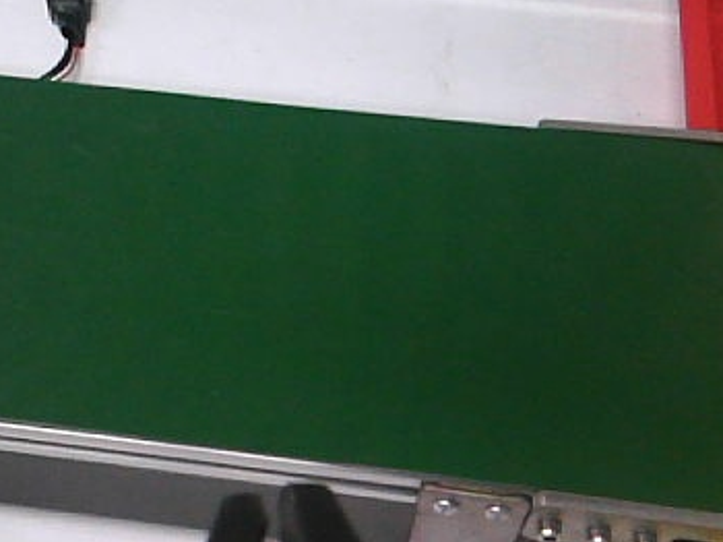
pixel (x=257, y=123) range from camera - 0.39 m
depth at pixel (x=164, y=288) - 0.34 m
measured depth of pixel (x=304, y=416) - 0.32 m
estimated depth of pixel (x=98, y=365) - 0.33 m
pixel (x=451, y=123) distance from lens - 0.39 m
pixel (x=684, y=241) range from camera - 0.37 m
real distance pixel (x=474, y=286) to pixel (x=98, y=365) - 0.13 m
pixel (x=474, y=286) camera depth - 0.35 m
